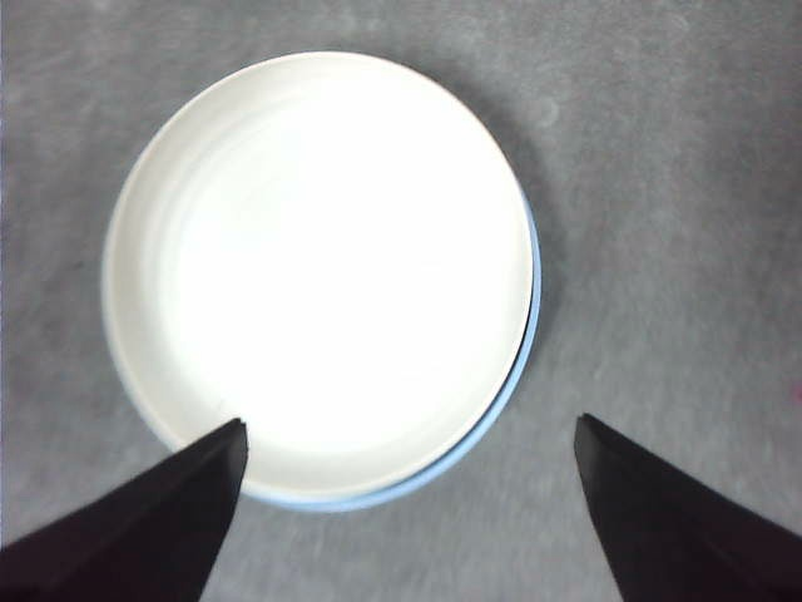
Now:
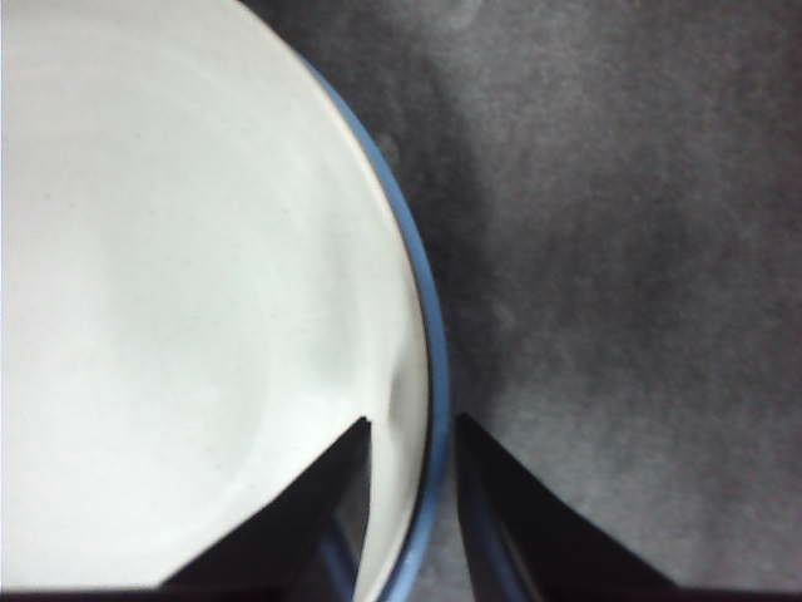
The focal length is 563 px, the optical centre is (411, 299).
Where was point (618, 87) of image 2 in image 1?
[625, 160]
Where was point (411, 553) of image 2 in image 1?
[514, 370]
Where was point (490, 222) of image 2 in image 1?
[557, 220]
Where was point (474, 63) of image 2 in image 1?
[553, 143]
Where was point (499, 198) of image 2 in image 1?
[562, 209]
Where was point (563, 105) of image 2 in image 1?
[597, 167]
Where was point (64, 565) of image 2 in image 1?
[289, 400]
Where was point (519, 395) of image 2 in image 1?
[568, 309]
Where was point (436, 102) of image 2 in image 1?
[532, 160]
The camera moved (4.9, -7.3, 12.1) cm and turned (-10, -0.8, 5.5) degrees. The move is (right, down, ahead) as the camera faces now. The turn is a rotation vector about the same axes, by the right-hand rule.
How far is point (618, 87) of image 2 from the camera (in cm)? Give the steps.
Same point in image 1: (625, 160)
Lens distortion: small
Without the rotation = (625, 160) rotated by (10, 0.8, -5.5) degrees = (628, 27)
Parallax in y = 27 - 87 = -60 px
Pixels from centre = 27 - 299 = -272 px
Depth = (focal length · move down - pixels from centre · move ahead) / parallax = (563 · (-7.3) - (-272) · 12.1) / (-60) = (-4109.9 - (-3291.2)) / (-60) = -818.7 / (-60) = 13.6 cm
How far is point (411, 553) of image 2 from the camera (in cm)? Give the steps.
Same point in image 1: (514, 370)
Lens distortion: small
Without the rotation = (514, 370) rotated by (10, 0.8, -5.5) degrees = (523, 261)
Parallax in y = 261 - 553 = -292 px
Pixels from centre = 261 - 299 = -38 px
Depth = (focal length · move down - pixels from centre · move ahead) / parallax = (563 · (-7.3) - (-38) · 12.1) / (-292) = (-4109.9 - (-459.8)) / (-292) = -3650.1 / (-292) = 12.5 cm
